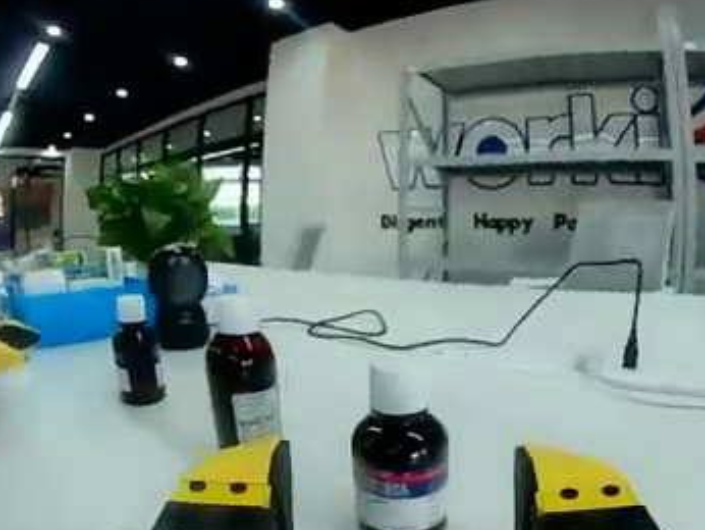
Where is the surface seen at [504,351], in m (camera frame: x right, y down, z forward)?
(0.191, 0.113, 0.519)

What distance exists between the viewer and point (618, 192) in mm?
2137

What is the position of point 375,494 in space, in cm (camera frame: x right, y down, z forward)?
(0.8, 10.8, 18.3)

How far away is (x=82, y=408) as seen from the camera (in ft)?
1.088

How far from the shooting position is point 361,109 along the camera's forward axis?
310.8cm

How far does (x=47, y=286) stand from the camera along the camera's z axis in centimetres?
54.0

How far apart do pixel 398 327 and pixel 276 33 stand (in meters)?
3.637

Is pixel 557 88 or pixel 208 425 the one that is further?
pixel 557 88

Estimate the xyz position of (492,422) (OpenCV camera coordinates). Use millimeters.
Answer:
(112, 133, 328)

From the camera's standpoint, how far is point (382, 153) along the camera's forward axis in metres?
3.030

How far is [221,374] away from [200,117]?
17.224 feet

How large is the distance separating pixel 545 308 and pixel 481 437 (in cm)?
53.5

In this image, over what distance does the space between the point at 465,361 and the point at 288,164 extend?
2.997 metres

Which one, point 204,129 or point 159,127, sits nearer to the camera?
point 204,129

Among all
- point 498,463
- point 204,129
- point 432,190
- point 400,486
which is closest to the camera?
point 400,486

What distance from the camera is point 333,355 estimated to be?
545 millimetres

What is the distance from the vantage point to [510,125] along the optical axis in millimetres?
2489

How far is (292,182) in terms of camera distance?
10.716 ft

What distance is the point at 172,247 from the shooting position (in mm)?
556

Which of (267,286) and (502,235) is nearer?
(267,286)

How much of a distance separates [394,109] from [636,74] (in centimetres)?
168.9

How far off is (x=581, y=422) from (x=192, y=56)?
15.612 feet

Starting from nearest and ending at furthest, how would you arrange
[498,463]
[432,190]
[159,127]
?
[498,463]
[432,190]
[159,127]
